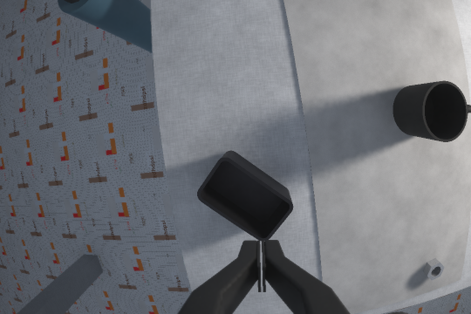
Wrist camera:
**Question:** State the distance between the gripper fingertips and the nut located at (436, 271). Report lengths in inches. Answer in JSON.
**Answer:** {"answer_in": 16.0}

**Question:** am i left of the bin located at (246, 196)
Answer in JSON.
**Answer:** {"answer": false}

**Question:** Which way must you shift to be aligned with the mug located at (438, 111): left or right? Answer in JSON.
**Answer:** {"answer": "right"}

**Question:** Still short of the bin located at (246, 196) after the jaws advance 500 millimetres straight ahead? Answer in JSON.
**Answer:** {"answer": false}

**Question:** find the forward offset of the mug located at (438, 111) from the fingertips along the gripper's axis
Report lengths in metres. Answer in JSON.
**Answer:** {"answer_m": 0.192}

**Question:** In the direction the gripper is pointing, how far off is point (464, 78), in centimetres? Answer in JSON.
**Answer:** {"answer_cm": 20.5}

